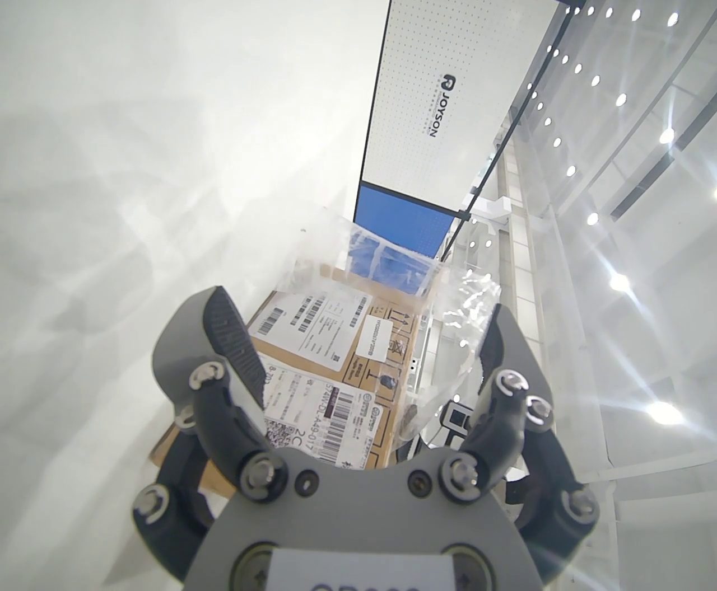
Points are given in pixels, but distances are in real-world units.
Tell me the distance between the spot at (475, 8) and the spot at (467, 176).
1.02 m
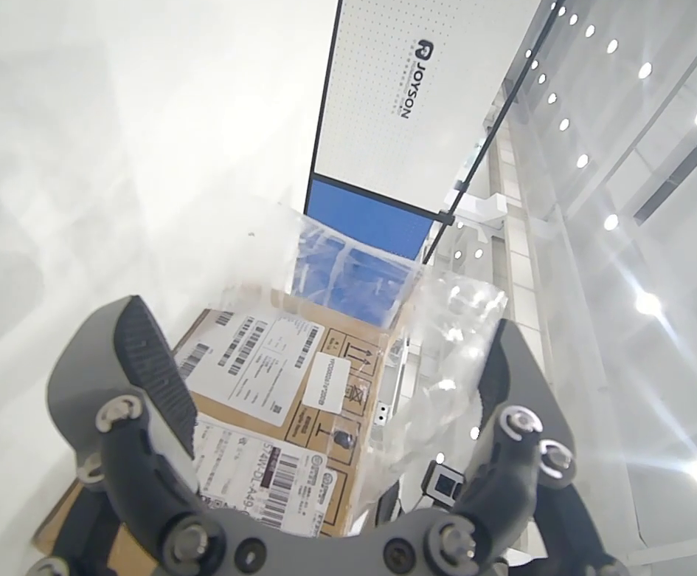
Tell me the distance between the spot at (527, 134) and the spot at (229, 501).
10.38 m
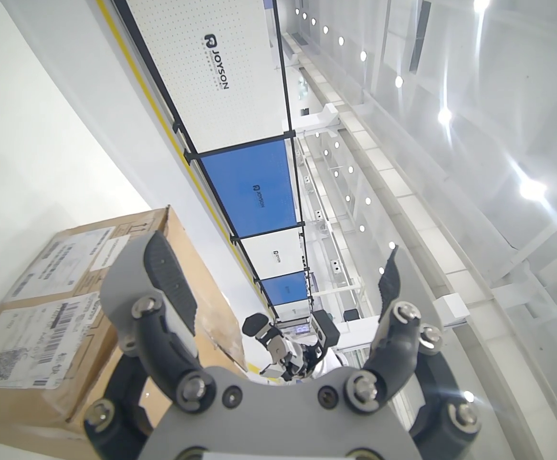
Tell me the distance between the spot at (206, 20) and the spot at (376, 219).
6.98 m
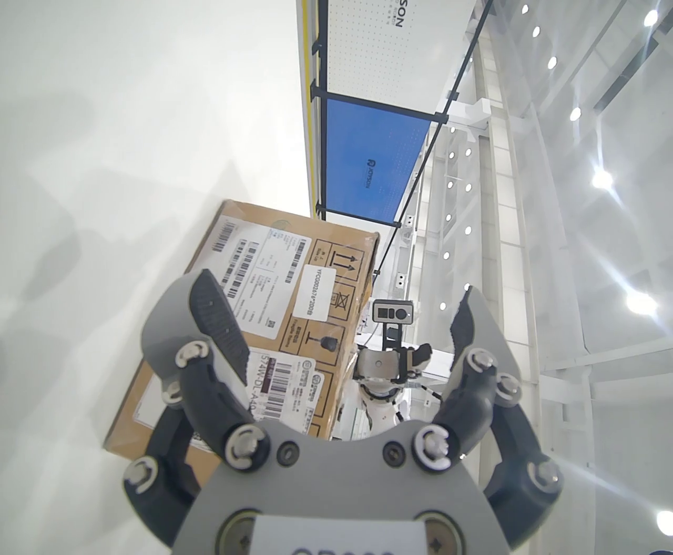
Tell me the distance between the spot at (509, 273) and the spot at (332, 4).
6.14 m
